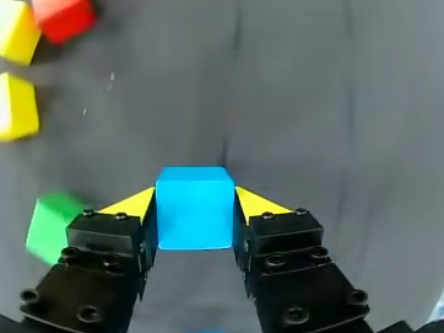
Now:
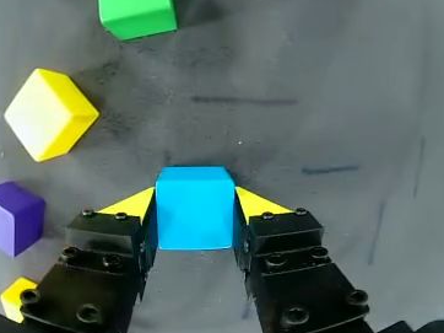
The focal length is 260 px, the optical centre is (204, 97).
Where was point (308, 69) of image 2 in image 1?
out of view
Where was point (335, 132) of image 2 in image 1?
out of view
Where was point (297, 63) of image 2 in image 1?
out of view
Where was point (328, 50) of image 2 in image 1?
out of view
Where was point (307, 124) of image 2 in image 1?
out of view
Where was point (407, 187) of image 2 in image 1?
out of view
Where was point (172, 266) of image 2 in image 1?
out of view
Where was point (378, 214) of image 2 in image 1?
out of view
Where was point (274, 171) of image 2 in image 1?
out of view
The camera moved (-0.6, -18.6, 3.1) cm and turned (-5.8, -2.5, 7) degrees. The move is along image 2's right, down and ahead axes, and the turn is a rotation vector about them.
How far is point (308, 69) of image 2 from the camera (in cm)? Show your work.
Match in image 1: out of view, so can't triangulate
Depth by eye ≈ 12.6 cm
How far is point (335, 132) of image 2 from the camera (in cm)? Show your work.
Match in image 1: out of view, so can't triangulate
Depth by eye ≈ 12.4 cm
